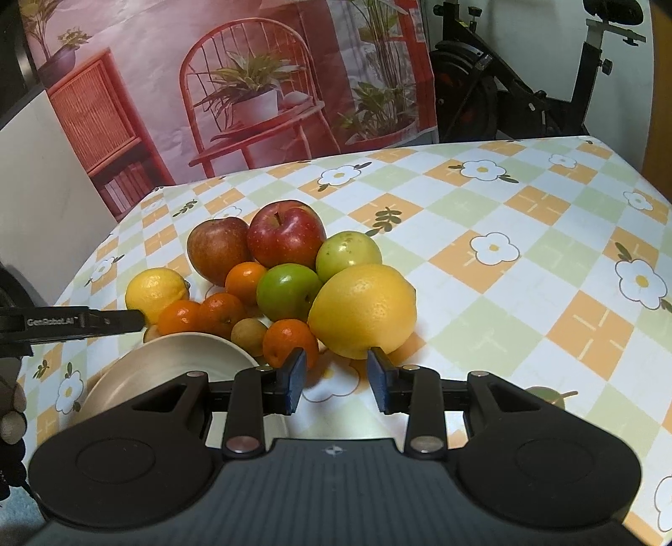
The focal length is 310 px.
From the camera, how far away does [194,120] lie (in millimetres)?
739

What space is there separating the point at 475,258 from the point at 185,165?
837 millimetres

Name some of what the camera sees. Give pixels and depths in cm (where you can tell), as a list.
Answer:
- flowered tablecloth (525, 252): 22.1 cm
- cream bowl (168, 363): 21.8 cm
- printed backdrop (252, 84): 76.5 cm
- mandarin (289, 341)
- red apple (285, 232): 23.5 cm

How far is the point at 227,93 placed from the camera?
74.6 centimetres

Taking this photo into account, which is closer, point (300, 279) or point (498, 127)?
point (300, 279)

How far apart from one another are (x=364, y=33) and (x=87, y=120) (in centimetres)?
89.9

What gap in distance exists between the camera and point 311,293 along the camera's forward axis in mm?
209

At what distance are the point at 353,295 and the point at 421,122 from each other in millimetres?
1205

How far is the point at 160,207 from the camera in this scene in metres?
0.51

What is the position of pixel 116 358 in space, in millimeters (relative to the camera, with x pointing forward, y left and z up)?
(254, 220, -83)

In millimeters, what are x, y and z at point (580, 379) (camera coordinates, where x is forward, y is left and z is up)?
(138, -148, -62)

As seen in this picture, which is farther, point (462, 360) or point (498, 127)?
point (498, 127)

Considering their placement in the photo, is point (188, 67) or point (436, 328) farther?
point (188, 67)

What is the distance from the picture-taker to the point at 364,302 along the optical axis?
16.6 centimetres

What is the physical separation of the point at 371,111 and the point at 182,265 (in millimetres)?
937

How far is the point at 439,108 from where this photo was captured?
1.18m

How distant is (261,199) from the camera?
40.2cm

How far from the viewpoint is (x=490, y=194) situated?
0.943 feet
